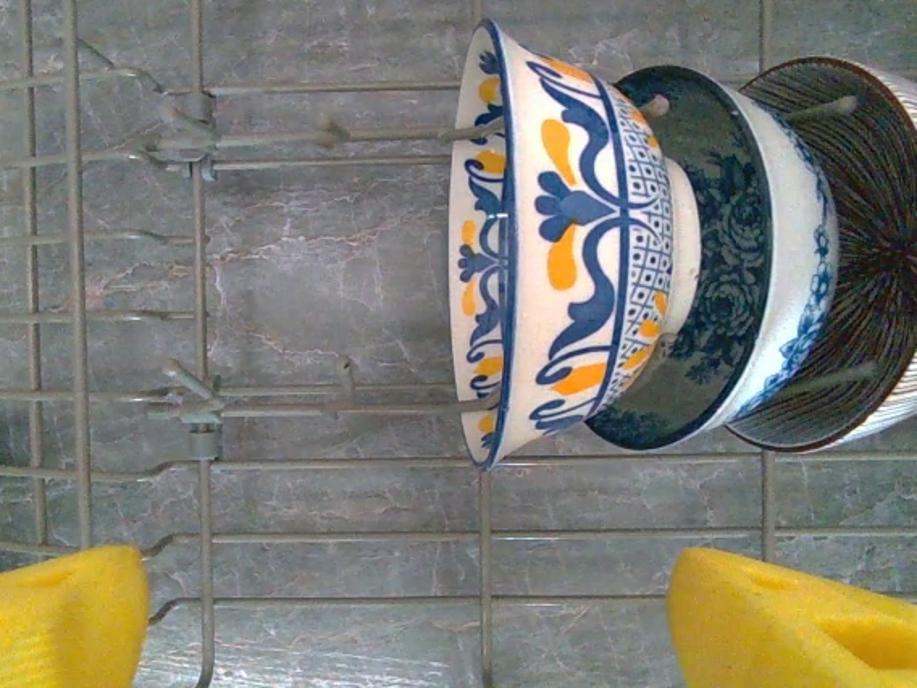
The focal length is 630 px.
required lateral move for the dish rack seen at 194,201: left
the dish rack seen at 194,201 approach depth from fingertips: 203 millimeters
